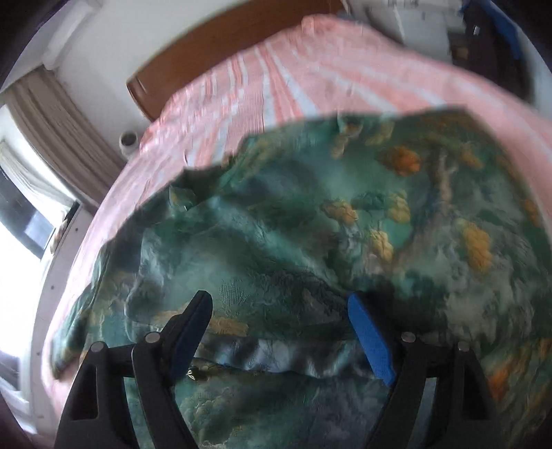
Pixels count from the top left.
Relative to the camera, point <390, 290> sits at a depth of 4.1 inches.
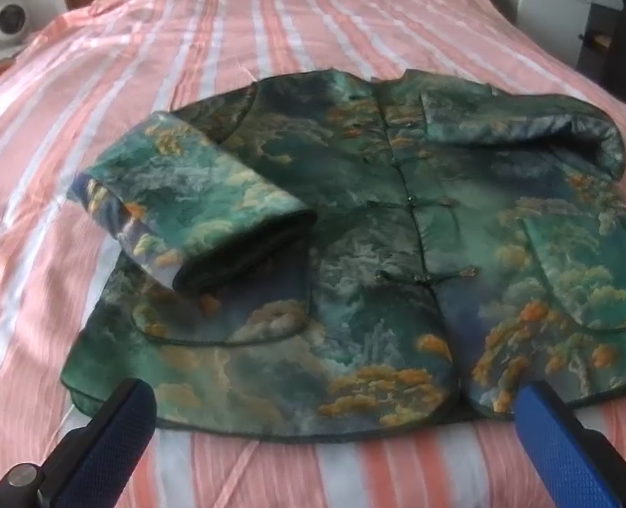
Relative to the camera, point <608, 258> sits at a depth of 13.5 inches.
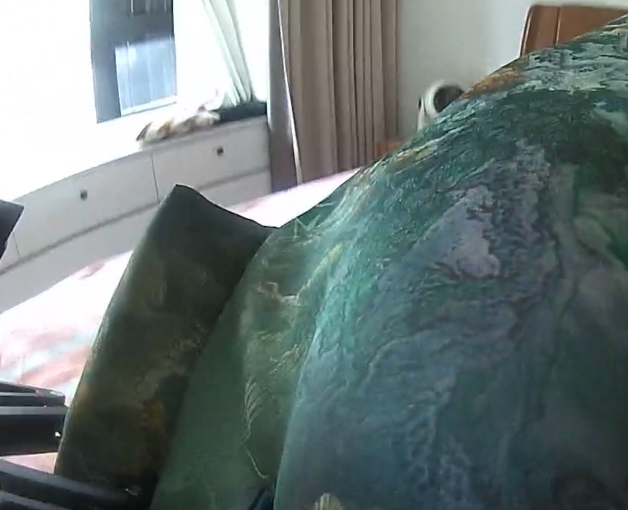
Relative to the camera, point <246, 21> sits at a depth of 89.3 inches.
